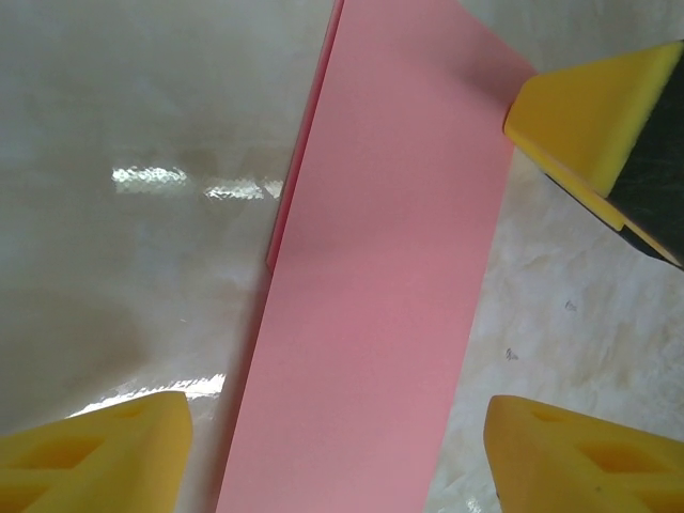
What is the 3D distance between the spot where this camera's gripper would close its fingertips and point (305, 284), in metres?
0.046

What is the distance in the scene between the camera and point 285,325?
0.422ft

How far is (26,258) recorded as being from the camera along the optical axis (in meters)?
0.088

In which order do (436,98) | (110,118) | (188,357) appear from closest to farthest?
(110,118)
(188,357)
(436,98)

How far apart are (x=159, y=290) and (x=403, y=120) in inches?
3.56

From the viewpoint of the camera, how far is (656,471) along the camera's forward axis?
0.207ft

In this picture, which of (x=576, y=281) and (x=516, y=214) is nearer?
(x=516, y=214)

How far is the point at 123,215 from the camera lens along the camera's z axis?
0.097 m

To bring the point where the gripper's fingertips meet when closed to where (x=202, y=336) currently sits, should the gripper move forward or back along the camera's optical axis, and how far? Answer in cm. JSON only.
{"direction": "forward", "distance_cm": 2.1}

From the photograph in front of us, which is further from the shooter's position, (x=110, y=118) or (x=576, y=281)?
(x=576, y=281)

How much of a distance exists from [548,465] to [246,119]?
0.325ft

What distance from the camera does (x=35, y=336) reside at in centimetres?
9.2

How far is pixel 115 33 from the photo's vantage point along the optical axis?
88mm

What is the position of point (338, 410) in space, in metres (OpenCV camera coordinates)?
(0.001, 0.053, 0.149)

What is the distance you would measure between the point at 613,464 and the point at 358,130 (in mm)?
102

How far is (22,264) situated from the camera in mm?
88

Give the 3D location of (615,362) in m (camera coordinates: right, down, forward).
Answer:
(0.190, 0.070, 0.282)

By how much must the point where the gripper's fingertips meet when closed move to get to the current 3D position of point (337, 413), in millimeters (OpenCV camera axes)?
(0, 20, 55)

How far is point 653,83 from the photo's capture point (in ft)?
0.277

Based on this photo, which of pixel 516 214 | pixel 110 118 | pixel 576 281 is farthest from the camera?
pixel 576 281

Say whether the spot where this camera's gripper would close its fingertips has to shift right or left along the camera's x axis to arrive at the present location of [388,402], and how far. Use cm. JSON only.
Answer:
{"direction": "right", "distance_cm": 2.0}

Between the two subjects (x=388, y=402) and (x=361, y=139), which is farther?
(x=388, y=402)

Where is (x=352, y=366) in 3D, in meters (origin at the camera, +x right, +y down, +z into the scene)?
(0.006, 0.037, 0.148)

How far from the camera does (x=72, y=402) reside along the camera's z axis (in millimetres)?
99

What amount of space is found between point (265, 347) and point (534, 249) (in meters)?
0.138

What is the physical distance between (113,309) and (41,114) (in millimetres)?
45
